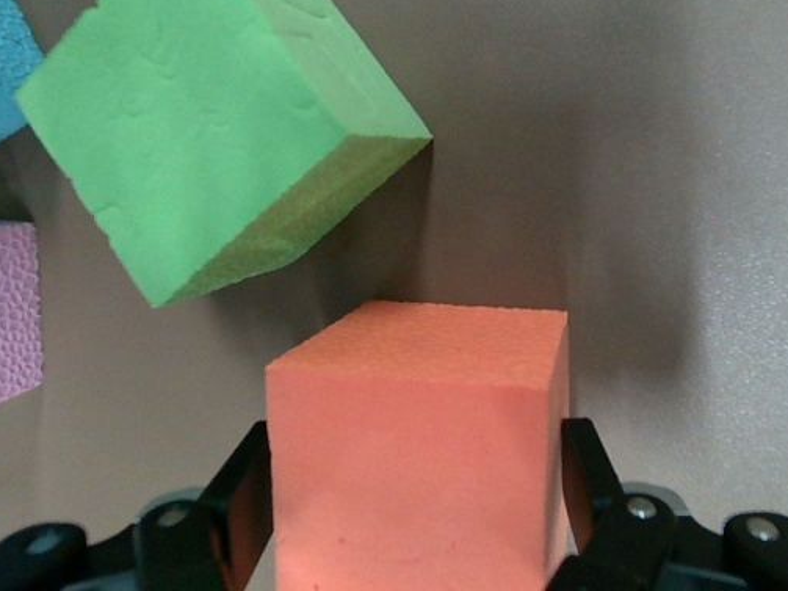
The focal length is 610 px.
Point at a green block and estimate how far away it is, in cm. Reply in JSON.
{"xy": [212, 105], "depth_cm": 11.9}
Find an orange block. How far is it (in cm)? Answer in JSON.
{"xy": [417, 414], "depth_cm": 11.7}
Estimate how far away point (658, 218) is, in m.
0.158
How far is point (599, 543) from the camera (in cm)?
9.7
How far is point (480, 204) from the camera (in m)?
0.169
